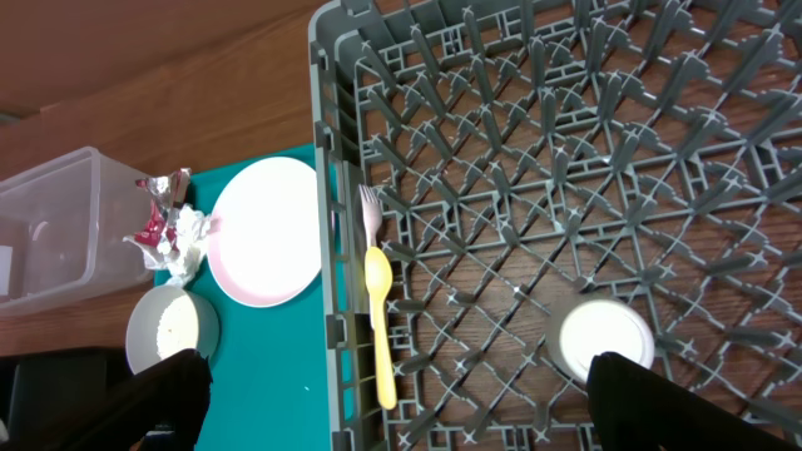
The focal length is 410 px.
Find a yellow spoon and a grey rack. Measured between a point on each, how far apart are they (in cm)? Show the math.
Yellow spoon: pixel (377, 264), depth ≈ 40.1 cm
Grey rack: pixel (569, 138), depth ≈ 39.3 cm
Offset across the image ≈ 22.3 cm
Depth offset = 40.1 - 39.3 = 0.8 cm
Total distance = √(offset across the image² + depth offset²) = √(22.3² + 0.8²) = 22.3 cm
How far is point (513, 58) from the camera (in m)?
0.433
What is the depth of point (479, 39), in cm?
41.7
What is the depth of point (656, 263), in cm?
35.2
